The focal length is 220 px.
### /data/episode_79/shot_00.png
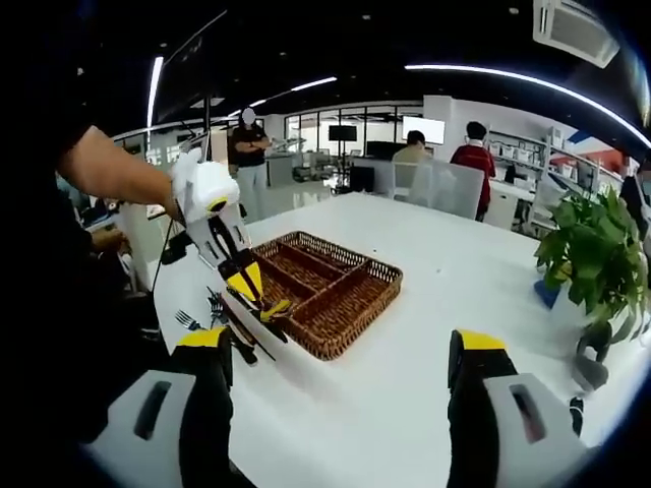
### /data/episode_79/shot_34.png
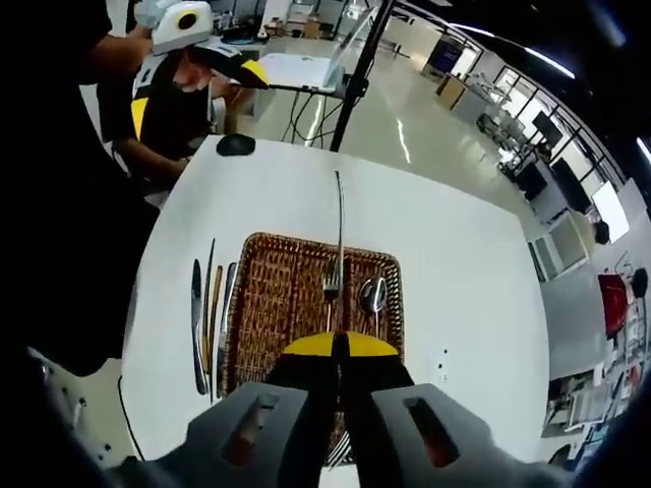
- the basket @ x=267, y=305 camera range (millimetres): 312
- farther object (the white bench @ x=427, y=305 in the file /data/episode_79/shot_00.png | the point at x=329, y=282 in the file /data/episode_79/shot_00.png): point at x=329, y=282 in the file /data/episode_79/shot_00.png
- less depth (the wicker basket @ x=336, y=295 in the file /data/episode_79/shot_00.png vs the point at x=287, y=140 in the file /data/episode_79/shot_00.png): wicker basket @ x=336, y=295 in the file /data/episode_79/shot_00.png
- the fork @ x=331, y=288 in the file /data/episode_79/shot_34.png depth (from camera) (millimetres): 349
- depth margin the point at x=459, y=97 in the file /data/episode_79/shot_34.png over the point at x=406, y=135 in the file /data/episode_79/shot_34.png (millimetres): 819
